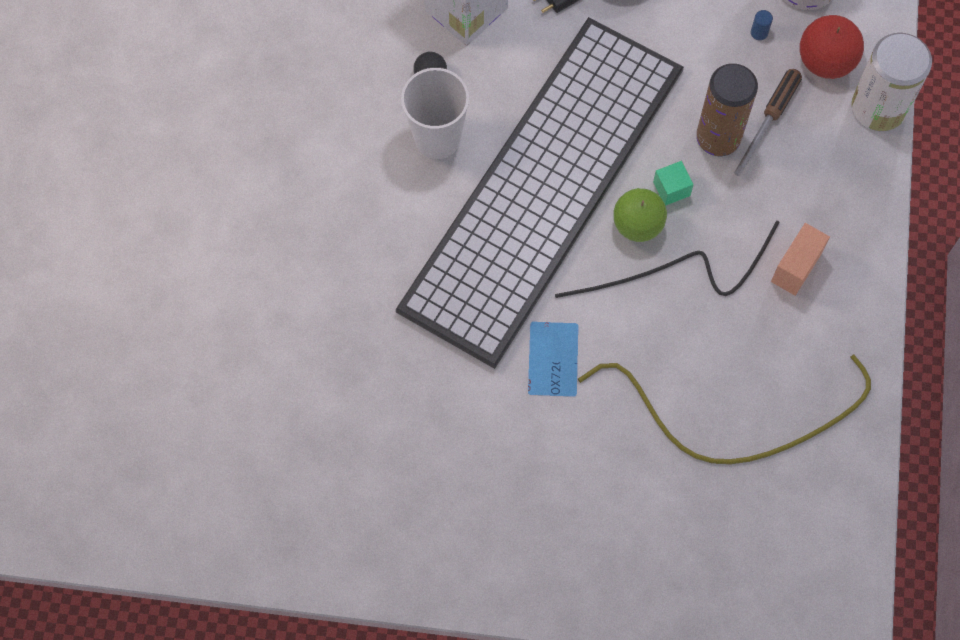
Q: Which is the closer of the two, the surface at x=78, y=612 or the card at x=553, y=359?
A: Out of the surface at x=78, y=612 and the card at x=553, y=359, closest to the camera is the card at x=553, y=359.
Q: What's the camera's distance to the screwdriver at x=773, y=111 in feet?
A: The screwdriver at x=773, y=111 has a depth from the camera of 6.4ft.
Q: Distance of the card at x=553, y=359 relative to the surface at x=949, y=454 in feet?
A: A straight line from the surface at x=949, y=454 to the card at x=553, y=359 would be 3.6ft long.
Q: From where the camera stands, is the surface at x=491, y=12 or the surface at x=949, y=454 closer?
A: Between the surface at x=491, y=12 and the surface at x=949, y=454, the lens is nearest to the surface at x=491, y=12.
